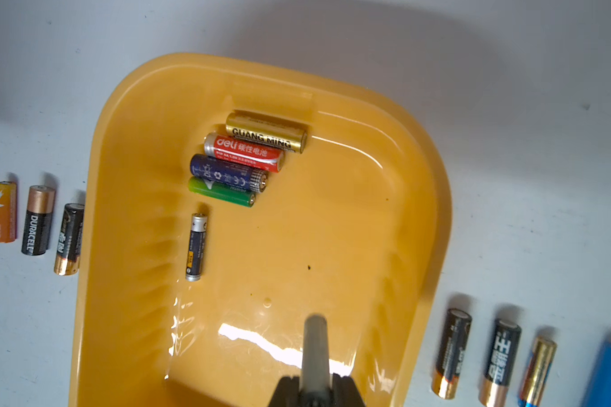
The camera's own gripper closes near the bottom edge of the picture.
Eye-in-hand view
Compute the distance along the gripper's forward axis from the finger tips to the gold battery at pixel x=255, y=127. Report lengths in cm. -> 11.9 cm.
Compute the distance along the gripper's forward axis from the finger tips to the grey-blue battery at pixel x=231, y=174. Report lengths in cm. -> 11.1 cm.
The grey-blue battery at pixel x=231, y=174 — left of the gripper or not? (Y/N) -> Y.
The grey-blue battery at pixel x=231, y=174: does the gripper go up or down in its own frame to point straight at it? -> Up.
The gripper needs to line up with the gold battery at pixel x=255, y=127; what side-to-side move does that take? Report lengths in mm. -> Left: 33 mm.
